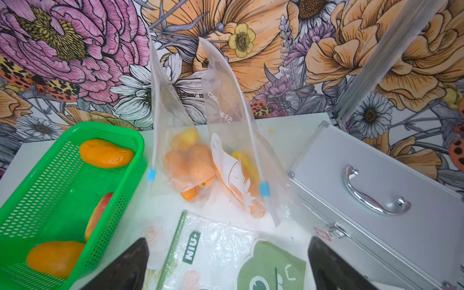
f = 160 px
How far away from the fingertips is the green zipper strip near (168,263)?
The green zipper strip near (168,263) is 378 mm away.
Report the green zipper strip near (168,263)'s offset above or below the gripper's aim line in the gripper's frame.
The gripper's vertical error to the green zipper strip near (168,263), expressed in its own frame, is 306 mm down.
